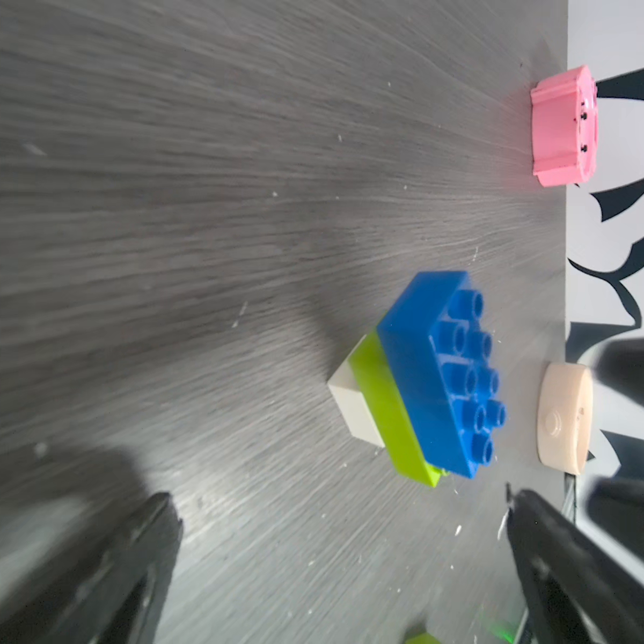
### do i go right to grab the green brick at (400, 452)? (yes/no)
Yes

### Are the gripper and the blue brick at (436, 343) aligned to within 2.1 centimetres? (yes/no)
No

### Determine the axial distance between the fingertips and the green brick at (400, 452). Measure in cm.
4.0

### Distance the end effector must still advance to draw even with the blue brick at (436, 343) (cm)?
2.1

